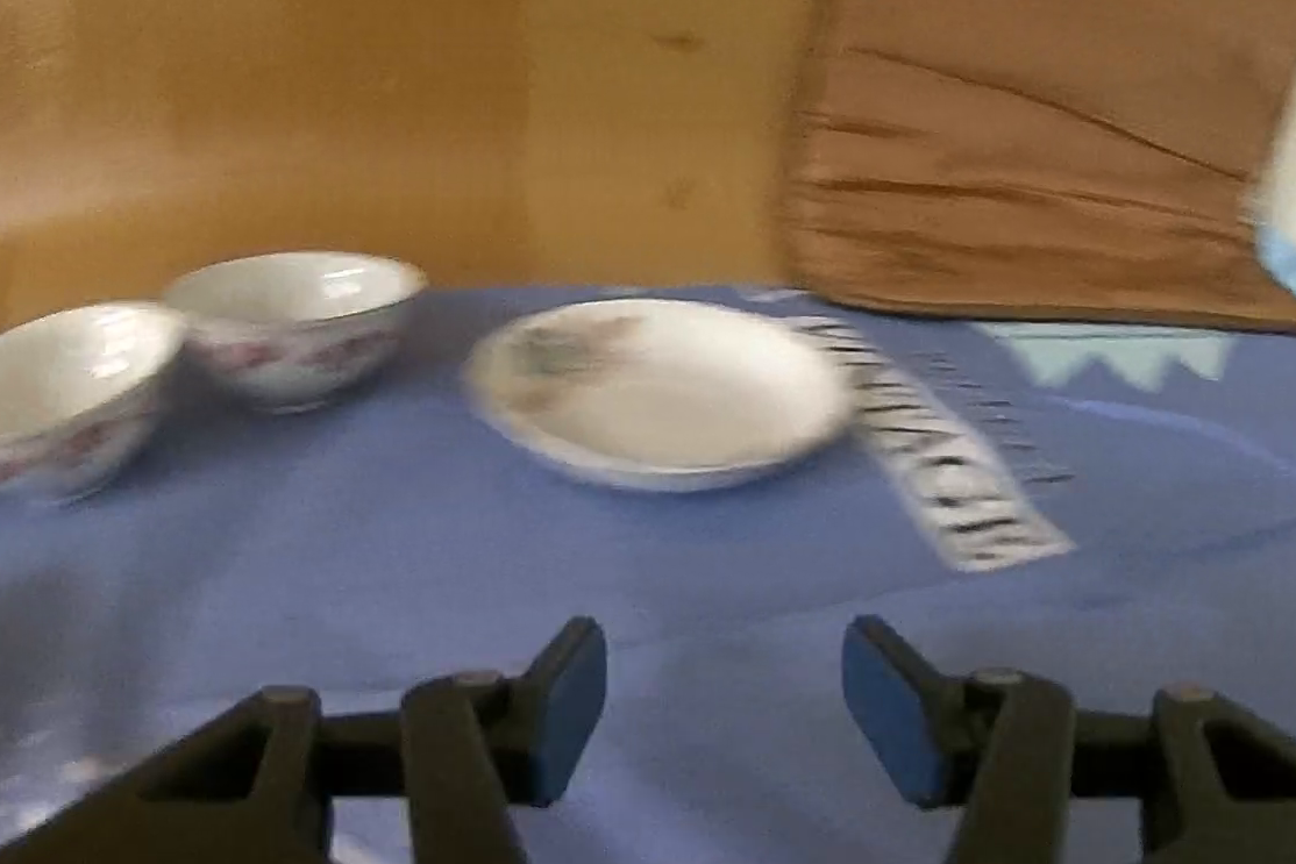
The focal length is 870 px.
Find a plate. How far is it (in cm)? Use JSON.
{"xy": [670, 394], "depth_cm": 30.0}
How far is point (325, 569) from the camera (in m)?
0.20
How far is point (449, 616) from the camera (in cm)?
19.7
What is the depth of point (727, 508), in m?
0.25
